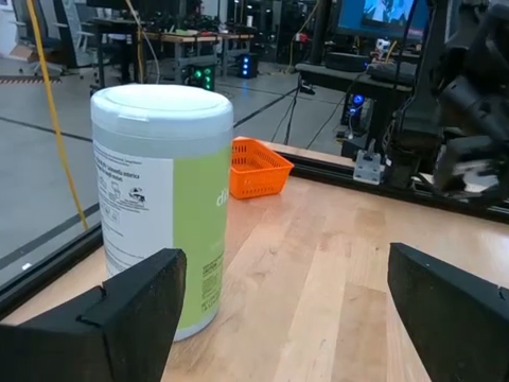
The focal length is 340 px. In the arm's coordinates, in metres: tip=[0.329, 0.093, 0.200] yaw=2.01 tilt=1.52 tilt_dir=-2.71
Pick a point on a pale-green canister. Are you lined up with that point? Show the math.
Pale-green canister: at (163, 207)
Where the gripper would land if it went straight down: below the picture
Offset right in the picture ≈ -0.072 m
Offset up in the picture ≈ 0.131 m
Picture right, in the arm's axes = (cos(yaw), sin(yaw)) = (cos(2.01), sin(2.01)) = (-0.425, 0.905)
Picture up, in the arm's axes = (-sin(yaw), cos(yaw)) = (-0.905, -0.425)
Move = offset right * picture right + offset up * picture up = -0.072 * (-0.425, 0.905) + 0.131 * (-0.905, -0.425) = (-0.088, -0.121) m
Target = tip + move = (0.329, 0.093) + (-0.088, -0.121) = (0.241, -0.028) m
Length of the move = sqrt((-0.088)^2 + (-0.121)^2) = 0.150 m
Lined up (within 0.02 m)? 0.150 >= 0.02, so no
